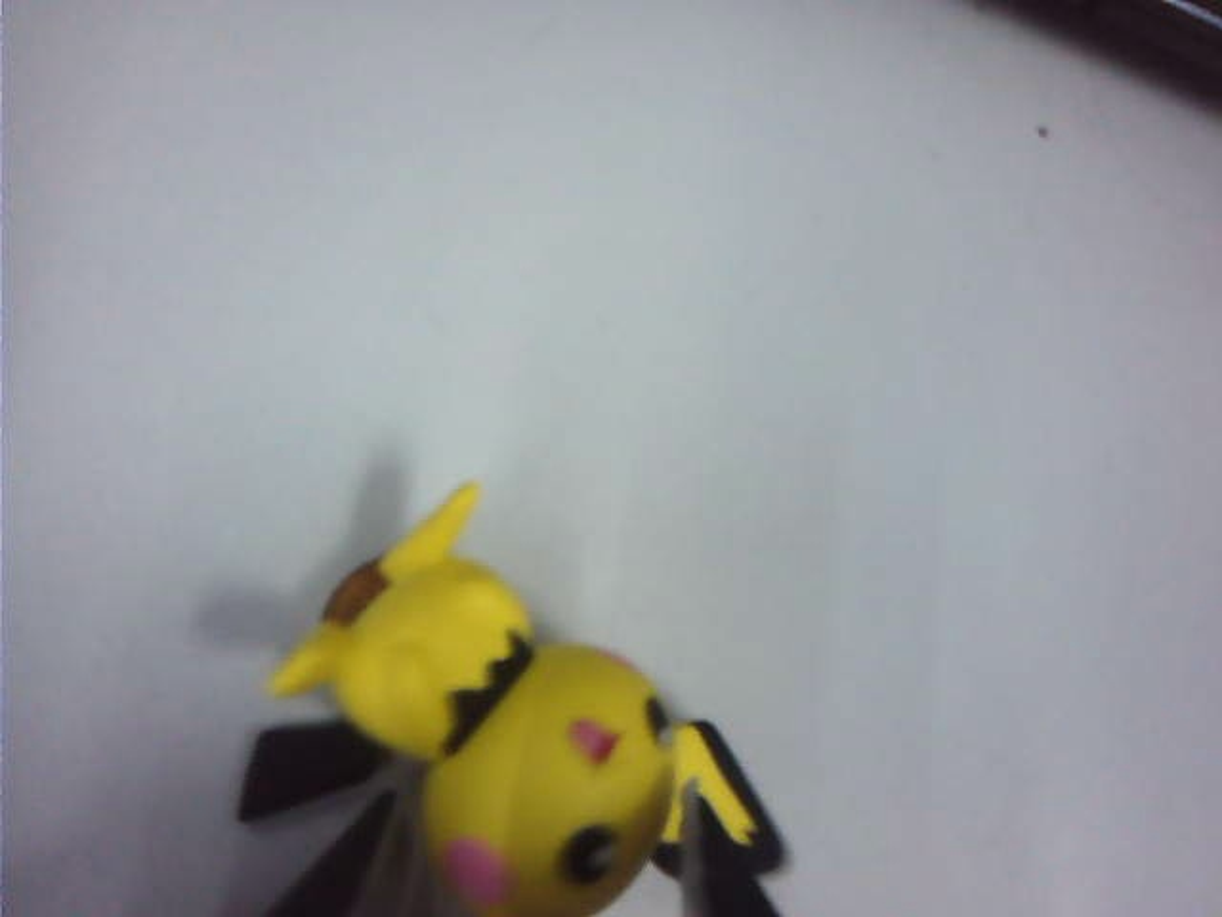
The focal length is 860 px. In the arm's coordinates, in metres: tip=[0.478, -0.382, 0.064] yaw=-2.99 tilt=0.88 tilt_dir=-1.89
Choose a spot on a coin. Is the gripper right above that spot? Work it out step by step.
Coin: pixel (352, 595)
Where the gripper would land: (542, 807)
Error right in the image: about -0.020 m
Error up in the image: about 0.022 m
Image right, in the arm's axes = (cos(yaw), sin(yaw)) = (cos(-2.99), sin(-2.99)) = (-0.989, -0.151)
Image up, in the arm's axes = (-sin(yaw), cos(yaw)) = (0.151, -0.989)
Move = error right * image right + error up * image up = -0.020 * (-0.989, -0.151) + 0.022 * (0.151, -0.989) = (0.023, -0.019) m
Goal = tip + move = (0.478, -0.382) + (0.023, -0.019) = (0.501, -0.401) m
Distance to move = sqrt(0.023^2 + (-0.019)^2) = 0.030 m
Lined up (within 0.02 m)? 0.030 >= 0.02, so no
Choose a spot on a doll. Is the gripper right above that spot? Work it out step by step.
Doll: pixel (503, 738)
Where the gripper would land: (542, 807)
Error right in the image: about -0.007 m
Error up in the image: about 0.007 m
Image right, in the arm's axes = (cos(yaw), sin(yaw)) = (cos(-2.99), sin(-2.99)) = (-0.989, -0.151)
Image up, in the arm's axes = (-sin(yaw), cos(yaw)) = (0.151, -0.989)
Move = error right * image right + error up * image up = -0.007 * (-0.989, -0.151) + 0.007 * (0.151, -0.989) = (0.008, -0.006) m
Goal = tip + move = (0.478, -0.382) + (0.008, -0.006) = (0.486, -0.388) m
Distance to move = sqrt(0.008^2 + (-0.006)^2) = 0.010 m
Lined up (within 0.02 m)? 0.010 < 0.02, so yes
